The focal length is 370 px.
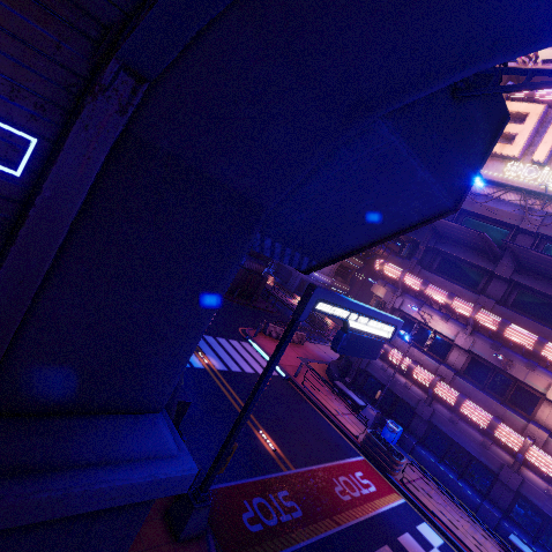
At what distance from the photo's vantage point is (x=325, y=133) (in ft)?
16.6

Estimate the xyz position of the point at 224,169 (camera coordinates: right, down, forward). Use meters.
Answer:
(-0.69, -1.49, 5.09)

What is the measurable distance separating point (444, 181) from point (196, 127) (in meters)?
6.02

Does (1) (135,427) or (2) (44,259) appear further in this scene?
(1) (135,427)

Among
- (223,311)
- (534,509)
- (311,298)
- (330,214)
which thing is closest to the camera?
(330,214)

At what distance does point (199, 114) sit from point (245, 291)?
3269cm

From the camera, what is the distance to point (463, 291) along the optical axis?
71.2ft

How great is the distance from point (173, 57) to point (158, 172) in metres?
1.49

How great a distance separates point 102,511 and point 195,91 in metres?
6.15

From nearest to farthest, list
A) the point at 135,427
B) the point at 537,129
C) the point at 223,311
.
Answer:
1. the point at 135,427
2. the point at 537,129
3. the point at 223,311

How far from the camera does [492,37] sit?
3.59 meters

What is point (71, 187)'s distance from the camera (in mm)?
3987

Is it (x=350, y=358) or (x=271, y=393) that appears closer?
(x=271, y=393)

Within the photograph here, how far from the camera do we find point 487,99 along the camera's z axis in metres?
7.76

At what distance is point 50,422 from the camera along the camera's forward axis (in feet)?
17.4

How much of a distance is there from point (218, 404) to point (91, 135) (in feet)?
49.5

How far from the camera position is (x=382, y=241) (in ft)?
33.1

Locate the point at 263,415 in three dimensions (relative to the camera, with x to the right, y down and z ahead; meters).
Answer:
(-0.48, 6.59, 18.22)

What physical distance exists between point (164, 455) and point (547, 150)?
22.9m

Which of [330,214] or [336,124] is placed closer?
[336,124]

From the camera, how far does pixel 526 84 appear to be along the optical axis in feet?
19.5

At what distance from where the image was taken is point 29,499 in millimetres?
4849

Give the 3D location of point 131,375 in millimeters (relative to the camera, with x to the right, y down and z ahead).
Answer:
(-2125, 1465, 5801)
